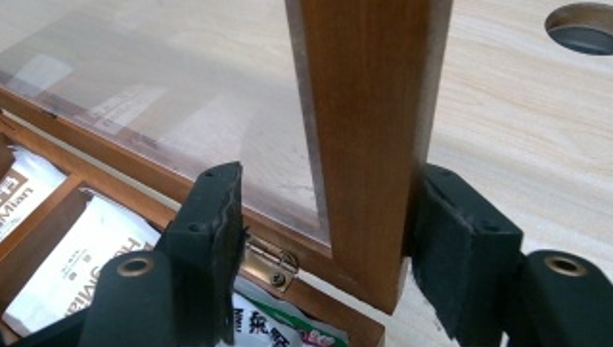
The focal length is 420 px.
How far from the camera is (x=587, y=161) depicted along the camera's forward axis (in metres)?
0.20

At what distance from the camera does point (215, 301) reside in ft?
0.24

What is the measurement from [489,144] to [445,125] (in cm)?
2.3

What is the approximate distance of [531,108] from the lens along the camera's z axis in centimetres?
21.7

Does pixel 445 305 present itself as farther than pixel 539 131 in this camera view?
No

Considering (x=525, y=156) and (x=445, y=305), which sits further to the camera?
(x=525, y=156)

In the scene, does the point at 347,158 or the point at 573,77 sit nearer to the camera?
the point at 347,158

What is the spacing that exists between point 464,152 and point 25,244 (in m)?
0.19

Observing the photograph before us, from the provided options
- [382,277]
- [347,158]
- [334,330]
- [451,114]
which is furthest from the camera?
[451,114]

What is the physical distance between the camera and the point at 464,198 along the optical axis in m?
0.08

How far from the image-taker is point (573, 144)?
201 mm

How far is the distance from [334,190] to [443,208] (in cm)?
2.1

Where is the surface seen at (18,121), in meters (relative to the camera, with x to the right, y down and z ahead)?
(-0.136, -0.024, 0.187)

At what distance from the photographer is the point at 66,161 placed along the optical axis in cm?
16.5

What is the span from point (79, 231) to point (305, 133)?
12.1cm

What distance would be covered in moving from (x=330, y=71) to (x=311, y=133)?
0.049 feet

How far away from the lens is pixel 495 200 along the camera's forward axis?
0.622ft

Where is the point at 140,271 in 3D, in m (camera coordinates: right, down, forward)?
(-0.026, 0.015, 0.064)

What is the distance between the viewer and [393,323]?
0.17 metres

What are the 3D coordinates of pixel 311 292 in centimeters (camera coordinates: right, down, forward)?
(0.1, 3.5, 12.2)

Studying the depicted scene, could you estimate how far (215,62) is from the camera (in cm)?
7.4

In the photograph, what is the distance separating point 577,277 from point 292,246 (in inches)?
2.50

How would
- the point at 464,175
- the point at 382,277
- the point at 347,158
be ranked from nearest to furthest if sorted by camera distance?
the point at 347,158, the point at 382,277, the point at 464,175
